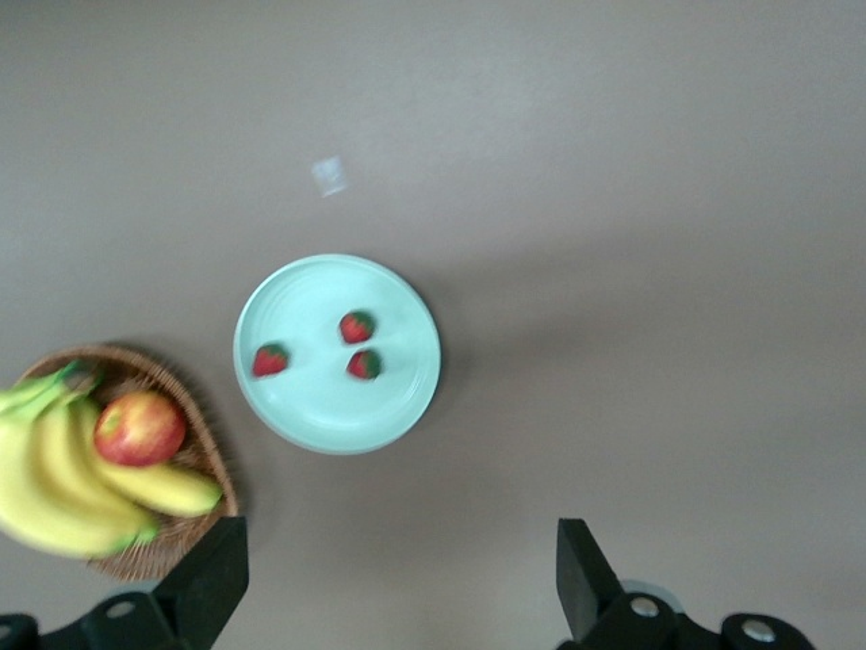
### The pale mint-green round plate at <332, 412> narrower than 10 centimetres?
No.

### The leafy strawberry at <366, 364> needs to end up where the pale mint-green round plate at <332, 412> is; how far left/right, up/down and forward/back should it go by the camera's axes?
Left by 4.0 centimetres; down by 5.1 centimetres; forward by 3.6 centimetres.

